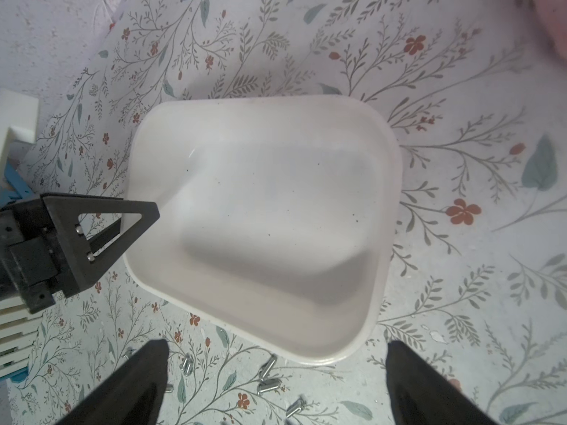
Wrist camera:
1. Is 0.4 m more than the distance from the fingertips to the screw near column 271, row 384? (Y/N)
Y
